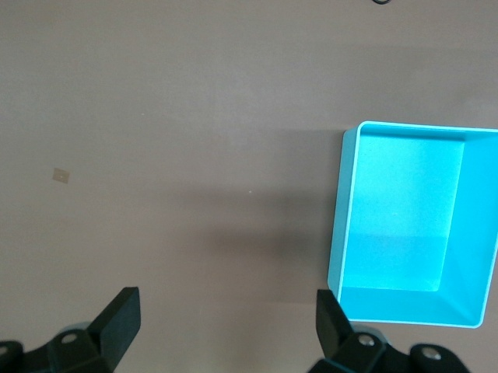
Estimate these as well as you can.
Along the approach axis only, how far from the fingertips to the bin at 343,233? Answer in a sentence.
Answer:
Along where the gripper points, the separation between its tips and the bin at 343,233 is 32.0 cm.
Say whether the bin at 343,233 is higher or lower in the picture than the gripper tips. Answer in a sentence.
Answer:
In the picture, the bin at 343,233 appears higher than the gripper tips.
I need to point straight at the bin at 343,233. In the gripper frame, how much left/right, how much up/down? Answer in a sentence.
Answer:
In the gripper's own frame, pointing the fingers straight at the bin at 343,233 calls for a shift of 16.4 cm to the right and 5.2 cm down.
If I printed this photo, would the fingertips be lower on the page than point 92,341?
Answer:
No.
